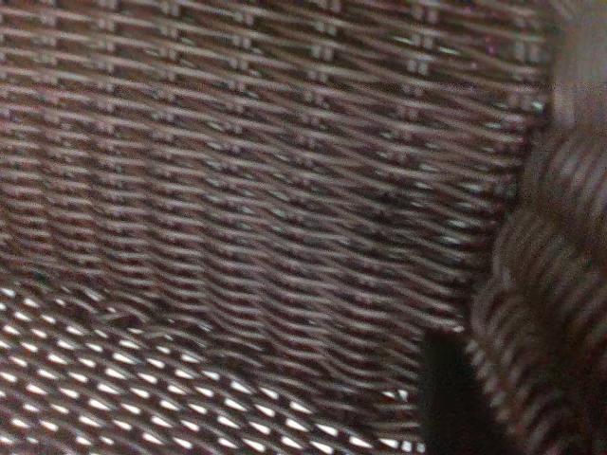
Give me the depth of pixel (479, 423). Reply in plain English.
That's 3.5 inches.
How long would a straight line from pixel (479, 423) to pixel (472, 404) be? Reply in plain English.
Approximately 0.2 inches.
Let me know the depth of pixel (472, 404). Reply in plain English.
The depth is 3.8 inches.
does pixel (450, 435) exceed 1.5 inches in distance from the camera
(Y/N)
Y
